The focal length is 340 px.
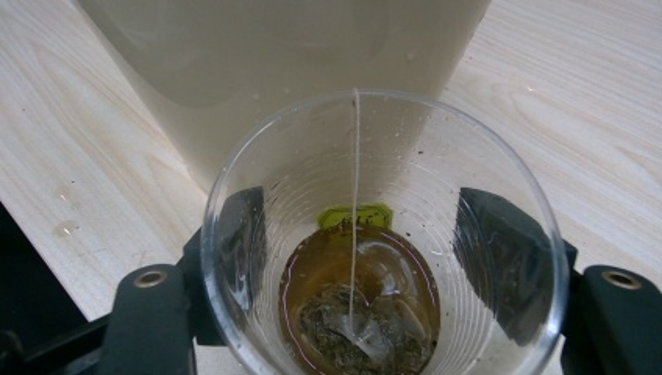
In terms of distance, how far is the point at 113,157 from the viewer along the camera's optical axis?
18.7cm

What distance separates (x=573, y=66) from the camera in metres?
0.248

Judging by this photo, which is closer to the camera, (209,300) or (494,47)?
(209,300)

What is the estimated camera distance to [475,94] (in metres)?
0.226

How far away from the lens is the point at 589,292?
2.45 inches

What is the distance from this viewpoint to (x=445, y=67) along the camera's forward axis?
97 mm

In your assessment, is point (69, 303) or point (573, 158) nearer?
point (69, 303)

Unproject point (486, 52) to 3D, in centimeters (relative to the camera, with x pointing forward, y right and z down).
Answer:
(25.3, 11.7, -10.1)

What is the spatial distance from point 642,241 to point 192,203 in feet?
0.753

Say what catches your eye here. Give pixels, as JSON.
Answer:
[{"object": "clear plastic cup", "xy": [383, 235]}]

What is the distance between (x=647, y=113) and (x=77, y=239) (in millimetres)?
345

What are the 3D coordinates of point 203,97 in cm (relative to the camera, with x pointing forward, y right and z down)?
(10.3, -3.9, -2.7)

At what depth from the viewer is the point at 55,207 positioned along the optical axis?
0.557 feet

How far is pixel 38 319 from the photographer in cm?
14.0

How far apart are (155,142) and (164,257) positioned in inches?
2.83

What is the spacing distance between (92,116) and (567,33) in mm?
350

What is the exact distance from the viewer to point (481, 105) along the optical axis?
220mm

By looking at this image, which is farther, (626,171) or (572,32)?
(572,32)
